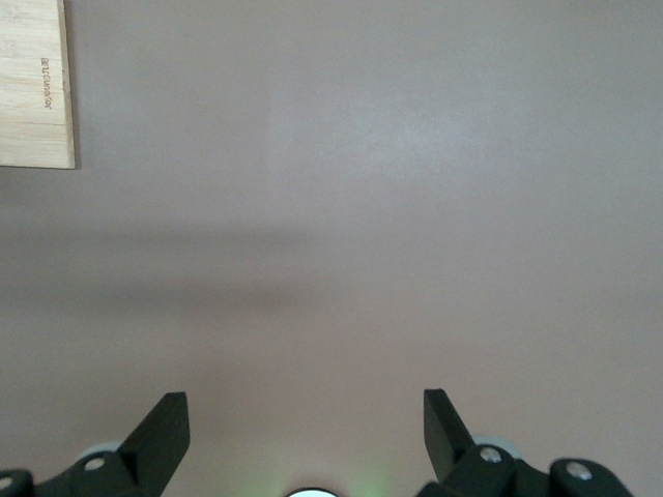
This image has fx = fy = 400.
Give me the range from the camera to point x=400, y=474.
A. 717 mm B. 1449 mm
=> A
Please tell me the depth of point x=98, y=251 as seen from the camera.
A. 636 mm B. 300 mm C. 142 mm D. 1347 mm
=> A
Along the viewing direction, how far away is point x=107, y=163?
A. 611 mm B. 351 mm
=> A
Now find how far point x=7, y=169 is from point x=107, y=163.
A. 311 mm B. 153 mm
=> B
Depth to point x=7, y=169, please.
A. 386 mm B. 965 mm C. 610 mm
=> C
